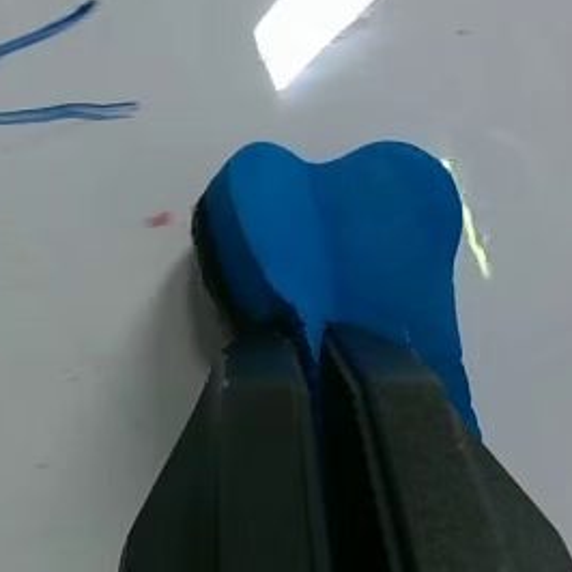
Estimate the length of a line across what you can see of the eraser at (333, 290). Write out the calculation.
Physical size ~ 3.2 cm
Opposite edges: (215, 296), (453, 284)
Apparent size = sqrt((453 - 215)**2 + (296 - 284)**2) = 238 px
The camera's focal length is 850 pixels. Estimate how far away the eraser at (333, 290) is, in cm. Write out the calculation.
Depth = focal length * physical size / apparent size = 850 * 3.2 / 238 = 11.4 cm
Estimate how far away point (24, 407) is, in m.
0.117
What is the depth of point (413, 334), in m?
0.106
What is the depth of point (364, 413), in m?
0.072
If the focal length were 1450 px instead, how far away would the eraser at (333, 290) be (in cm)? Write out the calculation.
Depth = focal length * physical size / apparent size = 1450 * 3.2 / 238 = 19.5 cm
